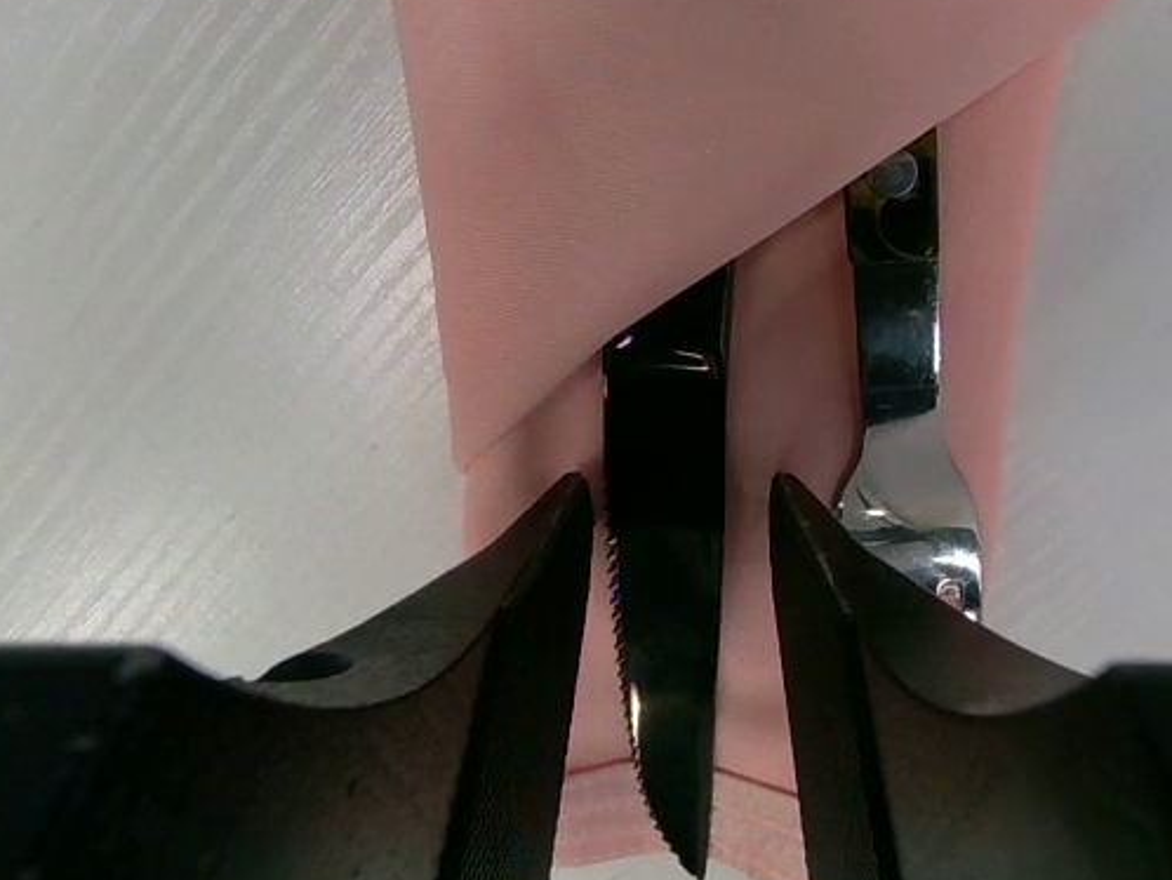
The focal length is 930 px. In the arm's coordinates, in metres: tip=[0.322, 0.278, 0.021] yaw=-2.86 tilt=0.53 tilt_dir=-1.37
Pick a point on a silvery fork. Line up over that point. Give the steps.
Silvery fork: at (904, 485)
Where the gripper would land: (673, 489)
Offset right in the image ≈ 0.037 m
Offset up in the image ≈ 0.002 m
Image right, in the arm's axes = (cos(yaw), sin(yaw)) = (cos(-2.86), sin(-2.86)) = (-0.961, -0.278)
Image up, in the arm's axes = (-sin(yaw), cos(yaw)) = (0.278, -0.961)
Move = offset right * image right + offset up * image up = 0.037 * (-0.961, -0.278) + 0.002 * (0.278, -0.961) = (-0.035, -0.012) m
New position = tip + move = (0.322, 0.278) + (-0.035, -0.012) = (0.287, 0.266) m
Length of the move = sqrt((-0.035)^2 + (-0.012)^2) = 0.037 m
Already lined up (within 0.02 m)? 0.037 >= 0.02, so no
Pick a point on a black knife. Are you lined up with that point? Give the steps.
Black knife: at (669, 591)
Where the gripper would land: (673, 489)
Offset right in the image ≈ -0.001 m
Offset up in the image ≈ -0.014 m
Image right, in the arm's axes = (cos(yaw), sin(yaw)) = (cos(-2.86), sin(-2.86)) = (-0.961, -0.278)
Image up, in the arm's axes = (-sin(yaw), cos(yaw)) = (0.278, -0.961)
Move = offset right * image right + offset up * image up = -0.001 * (-0.961, -0.278) + (-0.014) * (0.278, -0.961) = (-0.003, 0.014) m
New position = tip + move = (0.322, 0.278) + (-0.003, 0.014) = (0.319, 0.292) m
Length of the move = sqrt((-0.003)^2 + 0.014^2) = 0.014 m
Lined up (within 0.02 m)? 0.014 < 0.02, so yes
